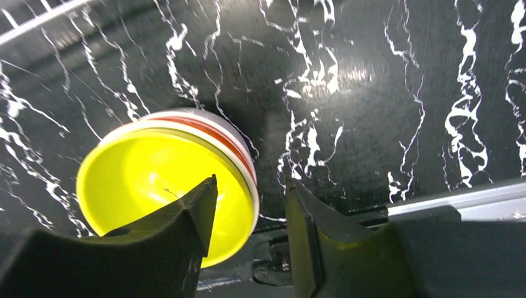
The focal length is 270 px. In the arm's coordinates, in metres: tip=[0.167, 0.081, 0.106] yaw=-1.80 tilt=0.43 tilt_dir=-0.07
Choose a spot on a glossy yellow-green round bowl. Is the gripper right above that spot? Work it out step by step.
Glossy yellow-green round bowl: pixel (141, 170)
Going straight down, the gripper lands at: (252, 165)
Offset right in the picture ≈ -0.092 m
Offset up in the picture ≈ -0.025 m
Picture right, in the arm's axes = (cos(yaw), sin(yaw)) = (cos(-1.80), sin(-1.80)) = (-0.227, -0.974)
Picture up, in the arm's axes = (-sin(yaw), cos(yaw)) = (0.974, -0.227)
Move = offset right × picture right + offset up × picture up = -0.092 × (-0.227, -0.974) + (-0.025) × (0.974, -0.227) = (-0.003, 0.095) m
Target = tip + move = (0.167, 0.081) + (-0.003, 0.095) = (0.164, 0.176) m
Length of the move = √((-0.003)² + 0.095²) = 0.095 m
Lined up (within 0.02 m)? 0.095 ≥ 0.02, so no
